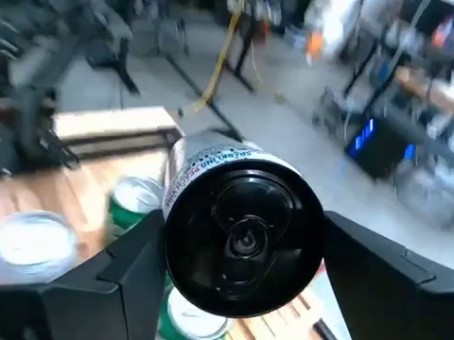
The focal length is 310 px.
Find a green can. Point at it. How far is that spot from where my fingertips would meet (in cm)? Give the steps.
Where the fingertips would meet: at (252, 222), depth ≈ 10.9 cm
Green can: at (136, 193), depth ≈ 33.7 cm
Ahead = object depth − fingertip depth = 33.7 − 10.9 = 22.8 cm
Right of the fingertips ≈ -10.6 cm
Down from the fingertips ≈ 0.7 cm
Straight-line distance = √(ahead² + right² + down²) = √(22.8² + (-10.6)² + 0.7²) = 25.2 cm
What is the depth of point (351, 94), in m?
3.932
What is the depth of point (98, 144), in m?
0.801
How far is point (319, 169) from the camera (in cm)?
279.0
